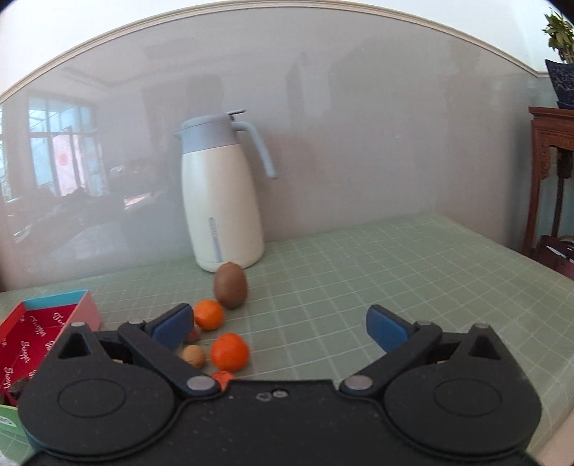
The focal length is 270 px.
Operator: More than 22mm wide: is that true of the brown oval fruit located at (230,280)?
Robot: Yes.
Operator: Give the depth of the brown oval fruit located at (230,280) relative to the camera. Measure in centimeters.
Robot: 33cm.
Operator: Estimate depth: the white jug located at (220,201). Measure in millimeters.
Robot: 408mm.
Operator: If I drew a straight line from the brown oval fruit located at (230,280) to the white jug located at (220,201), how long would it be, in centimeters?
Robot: 14cm.
